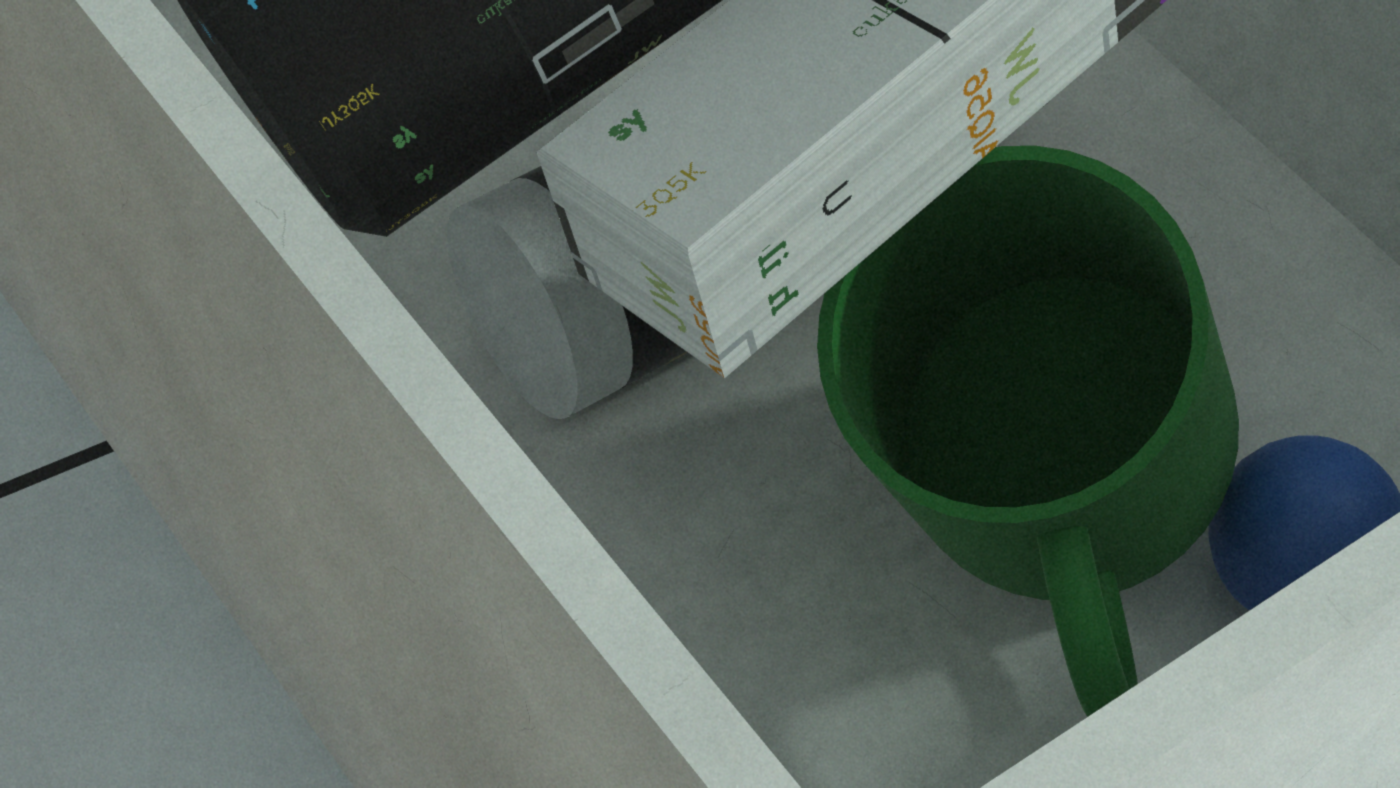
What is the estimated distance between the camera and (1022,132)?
2.157 ft

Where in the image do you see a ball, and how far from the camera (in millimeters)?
(1295, 512), 539 millimeters

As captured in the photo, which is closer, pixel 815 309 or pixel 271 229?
pixel 271 229

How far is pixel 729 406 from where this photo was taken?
0.60 m

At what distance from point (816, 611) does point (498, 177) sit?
0.15m

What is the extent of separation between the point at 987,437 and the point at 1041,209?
0.06 metres

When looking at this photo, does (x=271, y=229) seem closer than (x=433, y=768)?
Yes

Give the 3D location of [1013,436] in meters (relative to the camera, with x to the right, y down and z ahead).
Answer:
(0.070, 0.009, 0.566)

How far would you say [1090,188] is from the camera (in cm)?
50.5

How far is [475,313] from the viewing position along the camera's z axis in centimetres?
59.8

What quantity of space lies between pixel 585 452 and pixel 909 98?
0.490 feet

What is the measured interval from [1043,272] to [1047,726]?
101 mm

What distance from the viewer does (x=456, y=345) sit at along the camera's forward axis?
606 millimetres

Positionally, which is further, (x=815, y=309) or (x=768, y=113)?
(x=815, y=309)

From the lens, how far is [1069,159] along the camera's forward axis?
1.631 ft

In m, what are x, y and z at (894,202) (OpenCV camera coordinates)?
(0.037, -0.037, 0.487)

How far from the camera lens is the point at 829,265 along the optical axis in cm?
48.3

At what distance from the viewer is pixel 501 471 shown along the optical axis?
0.38 m
